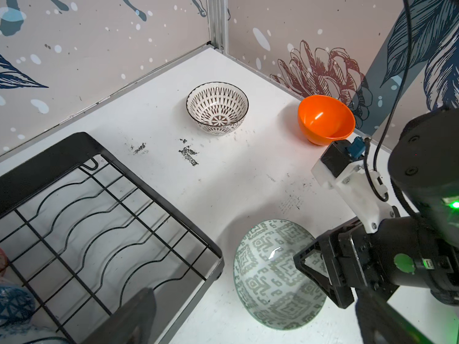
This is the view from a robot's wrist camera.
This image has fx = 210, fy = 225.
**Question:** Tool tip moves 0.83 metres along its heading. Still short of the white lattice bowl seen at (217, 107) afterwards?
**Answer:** Nope

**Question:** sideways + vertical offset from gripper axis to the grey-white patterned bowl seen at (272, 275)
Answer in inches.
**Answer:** Move 1.2 inches right and 6.3 inches down.

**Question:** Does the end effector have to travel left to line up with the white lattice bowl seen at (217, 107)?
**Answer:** Yep

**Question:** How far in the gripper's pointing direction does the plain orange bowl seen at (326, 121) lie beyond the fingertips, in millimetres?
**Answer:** 378 millimetres.

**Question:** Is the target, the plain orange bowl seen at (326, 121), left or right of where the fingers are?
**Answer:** Right, I think.

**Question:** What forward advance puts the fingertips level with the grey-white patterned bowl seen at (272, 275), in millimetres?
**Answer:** Estimated 145 millimetres.

